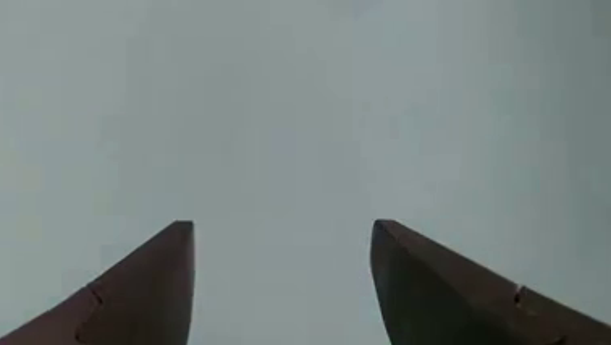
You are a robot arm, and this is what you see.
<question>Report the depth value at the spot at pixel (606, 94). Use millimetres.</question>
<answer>The estimated depth of the spot at pixel (606, 94) from the camera is 281 millimetres.</answer>
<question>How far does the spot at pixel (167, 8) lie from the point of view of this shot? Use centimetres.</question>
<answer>The z-distance from the camera to the spot at pixel (167, 8) is 24.9 centimetres.</answer>
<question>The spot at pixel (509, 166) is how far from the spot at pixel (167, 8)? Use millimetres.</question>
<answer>From the spot at pixel (167, 8) to the spot at pixel (509, 166) it is 180 millimetres.</answer>
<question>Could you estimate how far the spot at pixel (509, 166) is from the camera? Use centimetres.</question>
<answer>The estimated depth of the spot at pixel (509, 166) from the camera is 25.8 centimetres.</answer>
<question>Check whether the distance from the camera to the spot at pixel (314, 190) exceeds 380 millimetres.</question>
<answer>Nope.</answer>
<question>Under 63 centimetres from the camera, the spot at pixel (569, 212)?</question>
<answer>Yep.</answer>
